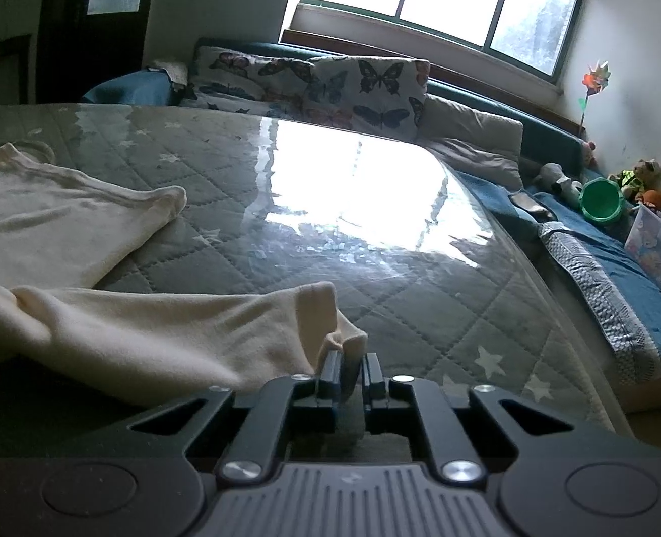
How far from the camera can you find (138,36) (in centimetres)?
167.9

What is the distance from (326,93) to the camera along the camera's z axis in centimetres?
161.8

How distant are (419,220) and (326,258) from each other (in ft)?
0.41

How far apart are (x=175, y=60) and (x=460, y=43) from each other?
1.96 meters

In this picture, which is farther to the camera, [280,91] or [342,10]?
[342,10]

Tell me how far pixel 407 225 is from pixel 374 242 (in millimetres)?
51

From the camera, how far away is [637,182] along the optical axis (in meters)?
1.49

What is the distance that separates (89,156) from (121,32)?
2.19 m

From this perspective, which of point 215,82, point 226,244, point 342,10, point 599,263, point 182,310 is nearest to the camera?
point 182,310

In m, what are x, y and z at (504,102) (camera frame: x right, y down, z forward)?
(1.090, -1.067, 2.033)

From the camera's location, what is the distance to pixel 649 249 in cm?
123.2

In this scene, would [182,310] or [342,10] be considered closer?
[182,310]

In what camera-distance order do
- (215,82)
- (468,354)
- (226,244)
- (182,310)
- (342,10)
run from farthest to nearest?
(342,10) → (215,82) → (226,244) → (468,354) → (182,310)

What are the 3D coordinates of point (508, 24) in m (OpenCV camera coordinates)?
(1.324, -1.871, 2.169)

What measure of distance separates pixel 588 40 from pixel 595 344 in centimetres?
241.7

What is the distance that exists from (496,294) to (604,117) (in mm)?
2522

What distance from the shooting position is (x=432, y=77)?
1.94 m

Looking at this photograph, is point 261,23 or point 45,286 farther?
point 261,23

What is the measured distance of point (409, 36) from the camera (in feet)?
7.14

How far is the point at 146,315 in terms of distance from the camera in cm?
14.9

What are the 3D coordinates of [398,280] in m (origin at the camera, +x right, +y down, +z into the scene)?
(0.046, 0.008, 0.251)

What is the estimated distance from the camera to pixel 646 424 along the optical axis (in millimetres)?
960

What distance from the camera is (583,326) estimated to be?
1.10m
